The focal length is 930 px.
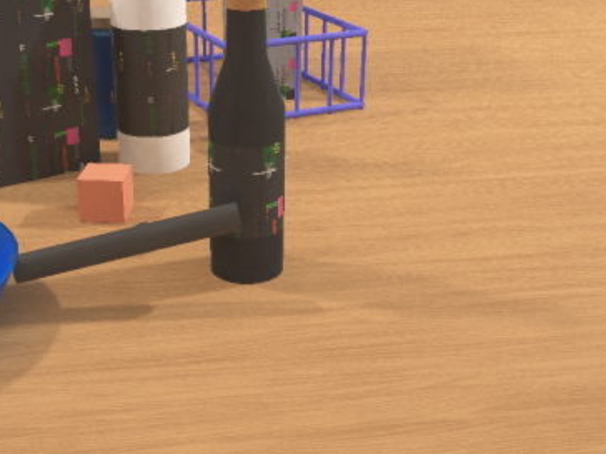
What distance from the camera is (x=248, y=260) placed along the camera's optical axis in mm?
727

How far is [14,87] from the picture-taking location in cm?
87.9

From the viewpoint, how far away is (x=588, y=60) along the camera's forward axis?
1404 mm

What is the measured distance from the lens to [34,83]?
0.891 m

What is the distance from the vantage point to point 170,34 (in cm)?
90.0

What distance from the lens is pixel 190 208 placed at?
0.871 metres

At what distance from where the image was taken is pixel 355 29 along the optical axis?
113.8cm

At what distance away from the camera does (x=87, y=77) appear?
3.031ft

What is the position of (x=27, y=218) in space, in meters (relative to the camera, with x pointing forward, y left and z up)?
(0.841, 0.255, 0.008)

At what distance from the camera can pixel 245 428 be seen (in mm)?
566
